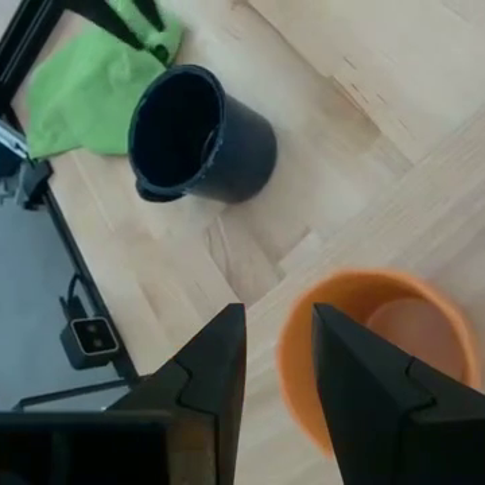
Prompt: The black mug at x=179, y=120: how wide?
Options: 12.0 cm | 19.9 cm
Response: 12.0 cm

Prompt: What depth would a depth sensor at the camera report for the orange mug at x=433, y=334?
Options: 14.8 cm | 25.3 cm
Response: 25.3 cm

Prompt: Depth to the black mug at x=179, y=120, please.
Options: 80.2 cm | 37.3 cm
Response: 37.3 cm

